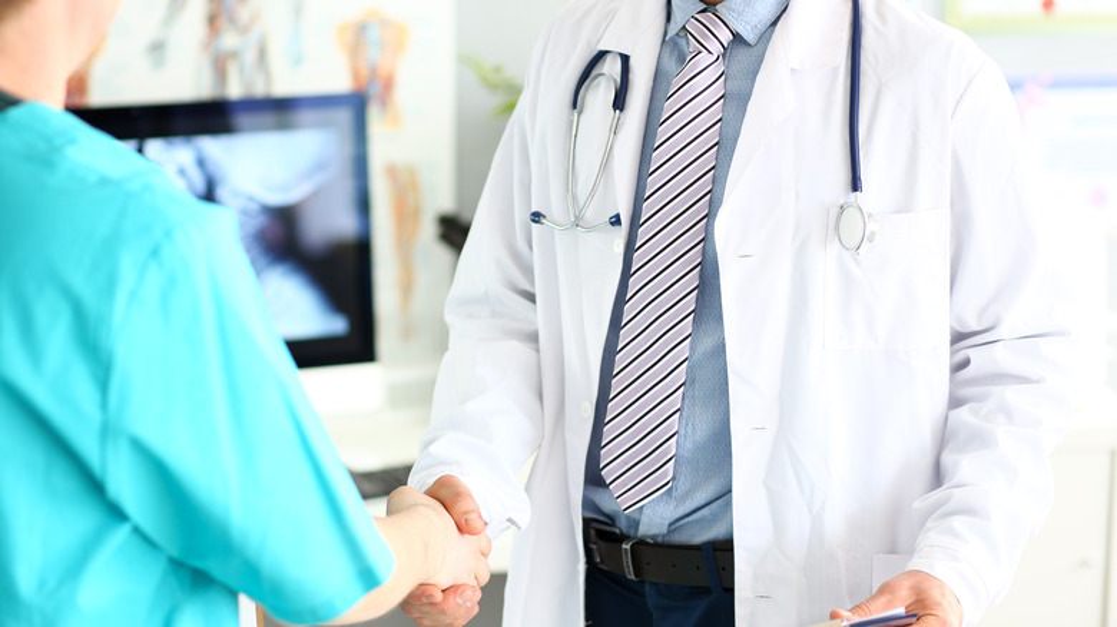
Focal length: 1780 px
the depth at the dark trousers at pixel (652, 603)? Use a full sentence.
The camera's distance to the dark trousers at pixel (652, 603) comes out to 1.70 metres.
camera to the computer monitor at pixel (279, 206) distance pls
Use a full sentence.
Seen from the camera, the computer monitor at pixel (279, 206) lies at a depth of 2.62 metres.
Depth to the black leather belt at pixel (655, 557), please. Use a full sentence.
Measured from the camera, the black leather belt at pixel (655, 557) is 1.68 metres away.
Tell me how far into the scene the striped necktie at pixel (666, 278) sits, measured from the camera. Use a full sentence.
Measured from the camera, the striped necktie at pixel (666, 278) is 1.67 metres away.
Which lies at a shorter distance from the camera: the point at (189, 307) or the point at (805, 279)? Use a full sentence.
The nearer to the camera, of the point at (189, 307) and the point at (805, 279), is the point at (189, 307).
Give the depth of the lab coat pocket at pixel (890, 285) relative to the camera. Use a full sentence.
From the lens, the lab coat pocket at pixel (890, 285) is about 1.61 metres away.
